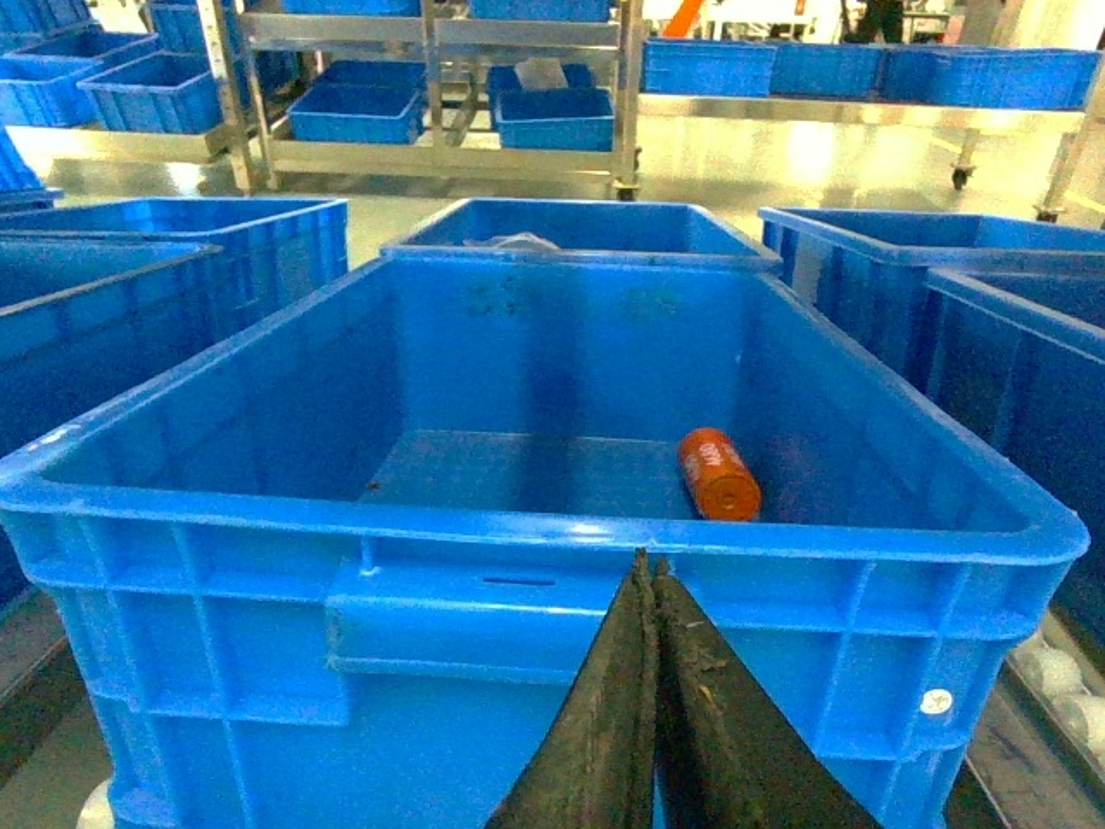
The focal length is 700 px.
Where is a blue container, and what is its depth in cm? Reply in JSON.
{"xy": [339, 553], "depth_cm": 19.6}
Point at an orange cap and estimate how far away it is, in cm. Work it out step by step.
Location: (722, 487)
Edges: (689, 489), (744, 465)
Size in pixels = sqrt((744 - 689)^2 + (489 - 465)^2) = 60 px
True size: about 4.3 cm
Distance = focal length * true size / size in pixels = 700 * 4.3 / 60 = 50.2 cm
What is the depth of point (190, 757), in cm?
23.4
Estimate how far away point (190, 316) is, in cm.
57.1
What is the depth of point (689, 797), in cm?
6.9
